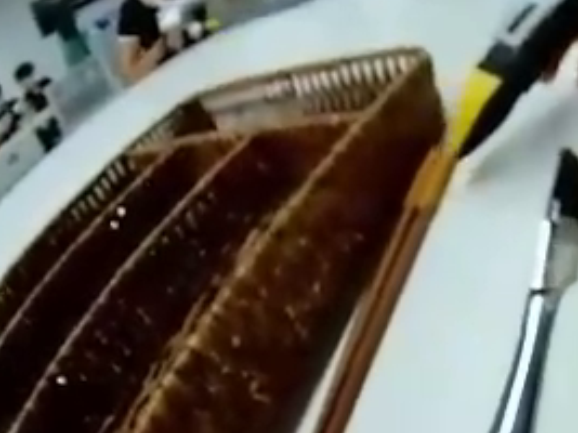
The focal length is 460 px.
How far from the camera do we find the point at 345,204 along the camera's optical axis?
200mm

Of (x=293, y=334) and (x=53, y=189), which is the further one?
(x=53, y=189)

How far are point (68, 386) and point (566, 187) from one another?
0.826 feet

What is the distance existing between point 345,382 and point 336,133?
0.134 metres

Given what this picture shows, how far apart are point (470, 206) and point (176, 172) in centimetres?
20.9

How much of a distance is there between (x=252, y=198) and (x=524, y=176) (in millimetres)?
154

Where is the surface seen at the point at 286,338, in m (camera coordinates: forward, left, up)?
(0.169, 0.002, -0.045)

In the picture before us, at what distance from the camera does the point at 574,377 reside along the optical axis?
0.120 meters

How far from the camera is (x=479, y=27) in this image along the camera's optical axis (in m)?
0.460

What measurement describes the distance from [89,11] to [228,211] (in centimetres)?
417.3

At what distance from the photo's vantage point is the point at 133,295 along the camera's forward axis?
0.210 metres

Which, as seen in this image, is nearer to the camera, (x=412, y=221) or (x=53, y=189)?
(x=412, y=221)

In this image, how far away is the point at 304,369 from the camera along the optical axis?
174 millimetres

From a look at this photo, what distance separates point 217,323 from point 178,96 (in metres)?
0.637

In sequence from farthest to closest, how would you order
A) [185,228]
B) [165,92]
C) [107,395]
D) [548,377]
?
[165,92] → [185,228] → [107,395] → [548,377]

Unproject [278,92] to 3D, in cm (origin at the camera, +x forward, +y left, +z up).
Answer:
(37.9, 1.3, 10.4)

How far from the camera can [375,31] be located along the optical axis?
579 millimetres

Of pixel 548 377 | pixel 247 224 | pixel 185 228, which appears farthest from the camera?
pixel 247 224

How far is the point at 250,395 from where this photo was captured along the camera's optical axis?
15.2 centimetres

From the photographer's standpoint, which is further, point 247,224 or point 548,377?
point 247,224

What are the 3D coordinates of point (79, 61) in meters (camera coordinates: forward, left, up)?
(2.743, 1.476, 1.037)

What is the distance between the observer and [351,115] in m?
0.234

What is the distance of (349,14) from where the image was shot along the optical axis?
0.766 m
